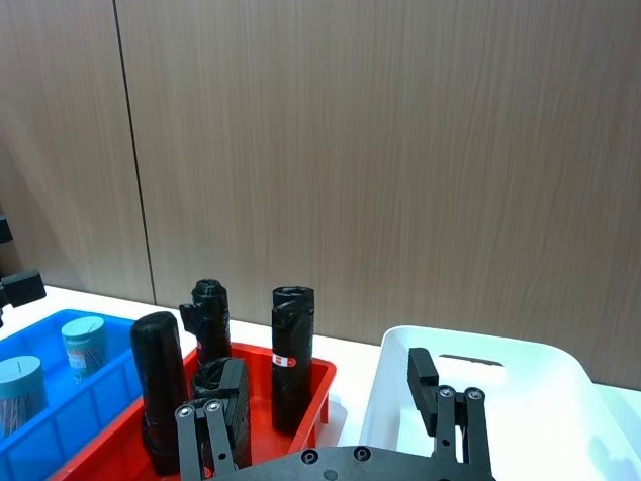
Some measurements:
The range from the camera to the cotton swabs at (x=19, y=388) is 411 millimetres.
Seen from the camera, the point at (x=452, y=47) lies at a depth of 473 millimetres.
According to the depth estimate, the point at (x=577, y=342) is 530 millimetres from the camera.
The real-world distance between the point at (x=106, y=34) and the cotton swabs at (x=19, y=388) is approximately 509 millimetres.
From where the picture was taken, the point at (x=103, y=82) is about 632 millimetres away.
